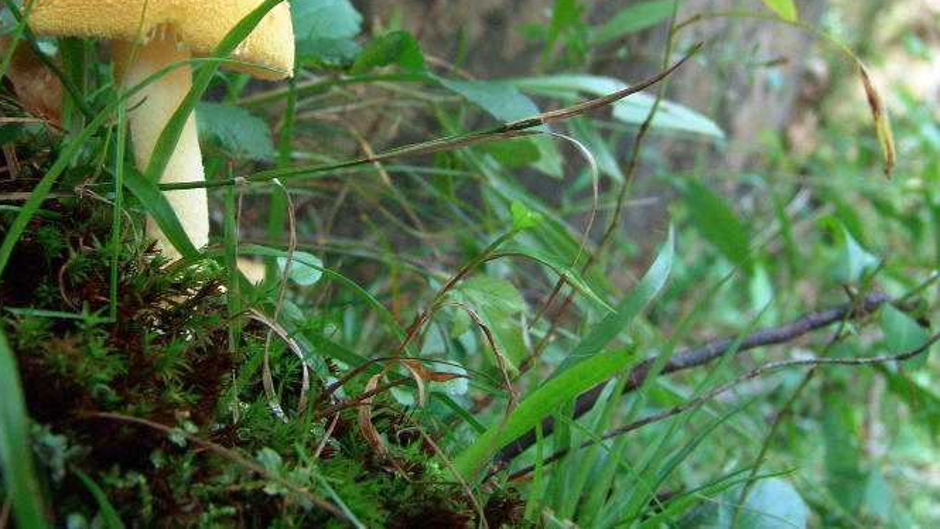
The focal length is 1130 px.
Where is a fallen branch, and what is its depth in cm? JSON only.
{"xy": [706, 358], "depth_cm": 34.9}
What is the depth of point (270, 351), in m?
0.279
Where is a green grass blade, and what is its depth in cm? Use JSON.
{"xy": [250, 26], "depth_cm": 28.5}
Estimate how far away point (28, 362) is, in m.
0.236
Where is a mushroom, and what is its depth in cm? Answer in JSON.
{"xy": [166, 23], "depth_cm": 29.6}
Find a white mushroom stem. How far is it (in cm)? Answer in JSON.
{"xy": [151, 126], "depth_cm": 31.8}
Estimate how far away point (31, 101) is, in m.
0.322
